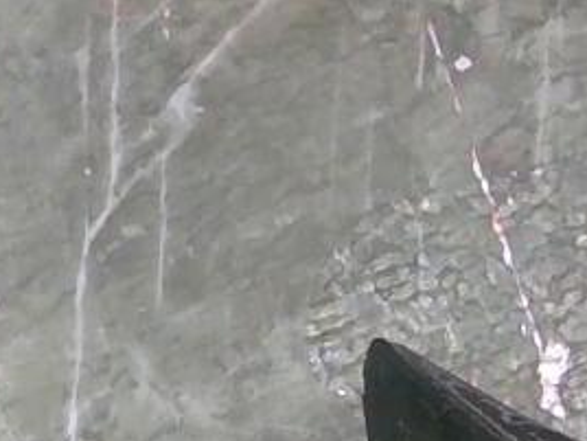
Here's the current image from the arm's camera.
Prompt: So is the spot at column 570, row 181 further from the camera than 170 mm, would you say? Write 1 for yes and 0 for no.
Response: 1

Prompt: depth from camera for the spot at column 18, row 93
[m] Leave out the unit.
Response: 0.364

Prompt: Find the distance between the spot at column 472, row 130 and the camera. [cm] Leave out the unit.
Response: 40.9

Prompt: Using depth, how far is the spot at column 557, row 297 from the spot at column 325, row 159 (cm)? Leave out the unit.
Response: 10.8

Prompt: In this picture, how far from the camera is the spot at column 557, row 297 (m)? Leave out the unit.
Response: 0.400

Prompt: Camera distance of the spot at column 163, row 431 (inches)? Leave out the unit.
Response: 13.7

